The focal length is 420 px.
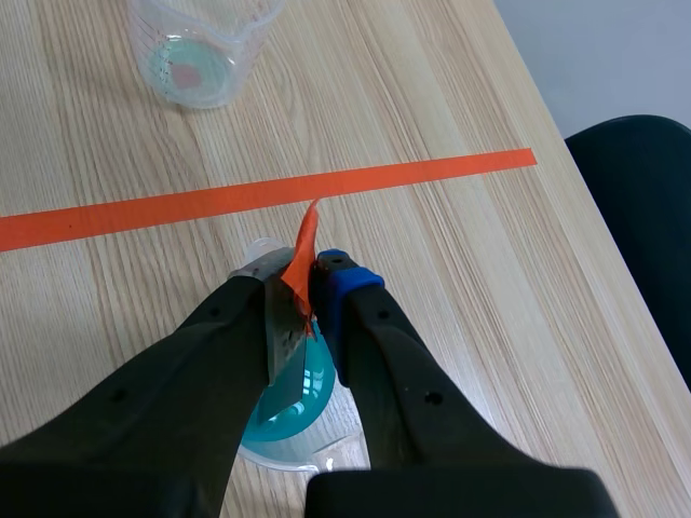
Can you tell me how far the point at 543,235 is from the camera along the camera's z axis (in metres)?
0.42

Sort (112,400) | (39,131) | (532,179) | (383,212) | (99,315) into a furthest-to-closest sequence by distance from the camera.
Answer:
(532,179), (383,212), (39,131), (99,315), (112,400)

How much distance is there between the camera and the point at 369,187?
34.6 cm

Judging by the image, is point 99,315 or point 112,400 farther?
point 99,315

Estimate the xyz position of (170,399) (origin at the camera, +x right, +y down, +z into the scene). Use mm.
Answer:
(-28, 22, 65)

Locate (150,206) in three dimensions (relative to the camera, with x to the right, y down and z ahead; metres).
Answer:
(-0.129, -0.032, 0.268)

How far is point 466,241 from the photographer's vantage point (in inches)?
14.65

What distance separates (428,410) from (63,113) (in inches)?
11.99

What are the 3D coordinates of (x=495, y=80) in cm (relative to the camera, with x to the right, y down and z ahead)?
(15.9, -19.7, 46.9)

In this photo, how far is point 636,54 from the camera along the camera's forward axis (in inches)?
32.92

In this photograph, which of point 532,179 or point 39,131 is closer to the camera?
point 39,131

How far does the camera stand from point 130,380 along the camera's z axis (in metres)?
0.07

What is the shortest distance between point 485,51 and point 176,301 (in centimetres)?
43.2

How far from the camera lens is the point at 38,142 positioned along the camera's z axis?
0.836 feet

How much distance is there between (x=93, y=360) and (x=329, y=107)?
256 millimetres

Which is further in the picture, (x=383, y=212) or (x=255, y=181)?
(x=383, y=212)

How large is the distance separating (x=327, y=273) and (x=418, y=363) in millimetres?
43

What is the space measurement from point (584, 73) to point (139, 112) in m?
0.95

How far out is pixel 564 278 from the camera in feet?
1.34

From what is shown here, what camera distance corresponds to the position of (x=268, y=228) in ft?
0.98

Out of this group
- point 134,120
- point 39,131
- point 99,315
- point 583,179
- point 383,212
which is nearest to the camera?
point 99,315

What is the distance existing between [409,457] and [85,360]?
226mm

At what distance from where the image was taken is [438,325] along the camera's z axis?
12.99 inches
